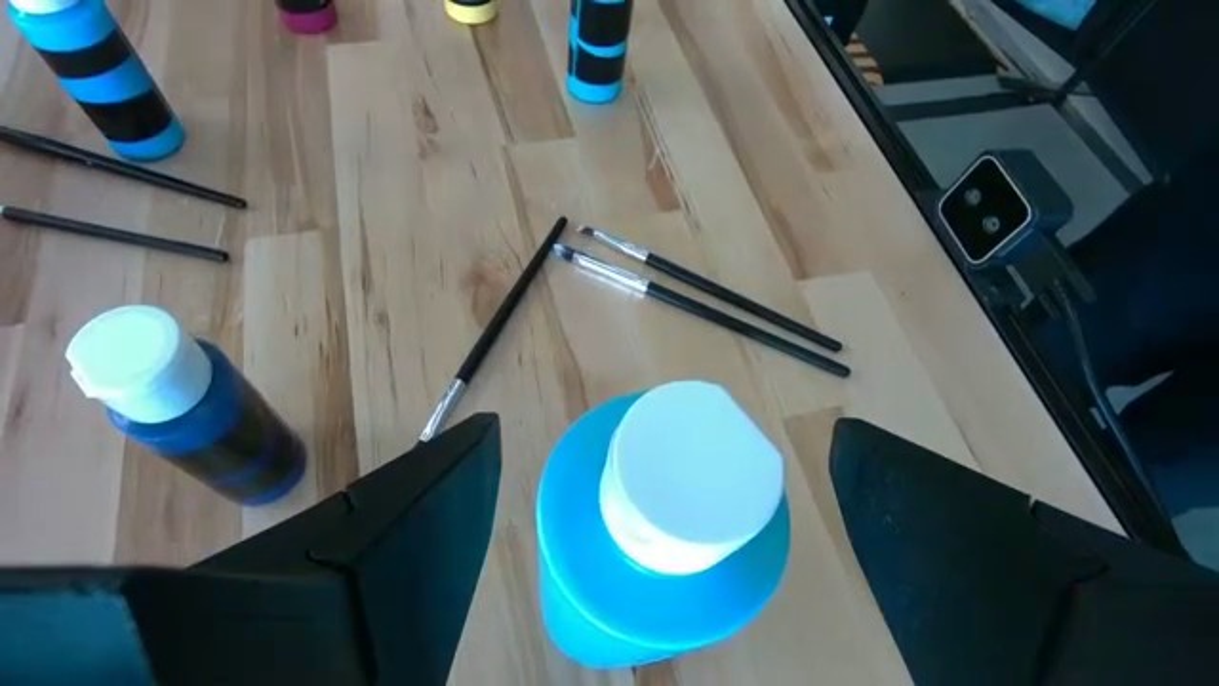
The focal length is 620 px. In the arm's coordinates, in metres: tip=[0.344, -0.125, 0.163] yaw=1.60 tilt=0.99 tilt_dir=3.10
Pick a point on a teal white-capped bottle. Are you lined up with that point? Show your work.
Teal white-capped bottle: at (665, 513)
Spot straight below the gripper: (670, 456)
Error right in the picture ≈ -0.003 m
Error up in the picture ≈ -0.016 m
Picture right, in the arm's axes = (cos(yaw), sin(yaw)) = (cos(1.60), sin(1.60)) = (-0.029, 1.000)
Picture up, in the arm's axes = (-sin(yaw), cos(yaw)) = (-1.000, -0.029)
Move = error right × picture right + error up × picture up = -0.003 × (-0.029, 1.000) + (-0.016) × (-1.000, -0.029) = (0.016, -0.003) m
Goal = tip + move = (0.344, -0.125) + (0.016, -0.003) = (0.360, -0.128) m
Length of the move = √(0.016² + (-0.003)²) = 0.016 m
Lined up (within 0.02 m)? 0.016 < 0.02, so yes
